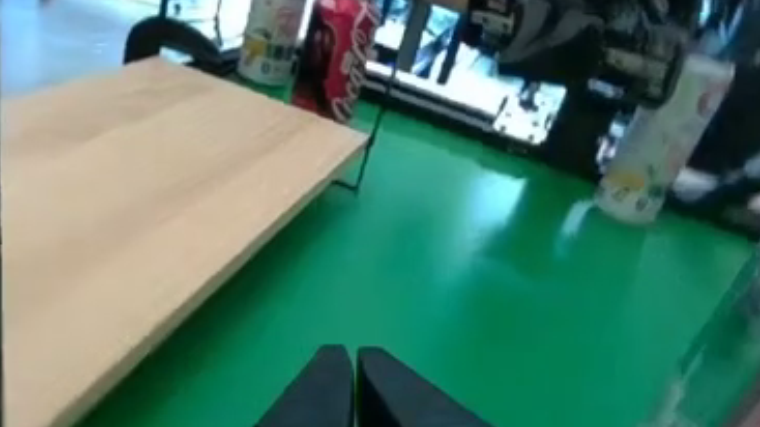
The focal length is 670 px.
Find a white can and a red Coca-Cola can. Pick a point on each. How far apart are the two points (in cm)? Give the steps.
White can: pixel (667, 127), depth ≈ 58.6 cm
Red Coca-Cola can: pixel (346, 13), depth ≈ 62.5 cm
Difference in the image plane ≈ 30.2 cm
Depth difference = 62.5 - 58.6 = 3.9 cm
Distance = √(difference in the image plane² + depth difference²) = √(30.2² + 3.9²) = 30.5 cm
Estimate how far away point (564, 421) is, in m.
0.358
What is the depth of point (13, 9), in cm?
314.0
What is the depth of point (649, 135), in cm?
59.7
